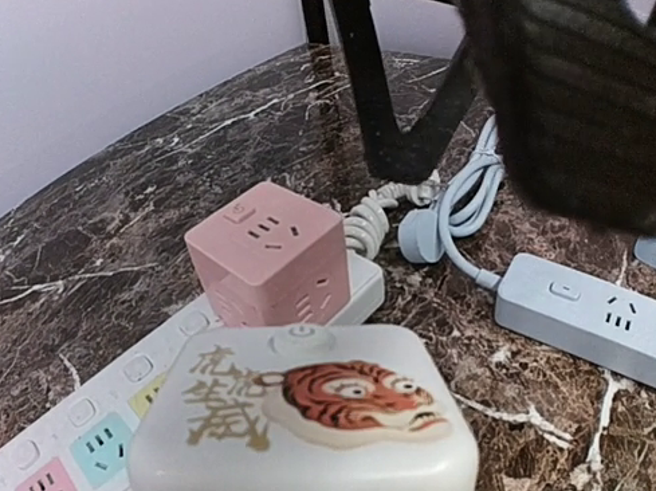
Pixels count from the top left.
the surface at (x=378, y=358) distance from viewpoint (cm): 9
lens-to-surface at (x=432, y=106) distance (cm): 12
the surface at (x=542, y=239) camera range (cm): 32
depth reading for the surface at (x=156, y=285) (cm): 33
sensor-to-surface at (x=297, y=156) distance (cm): 45
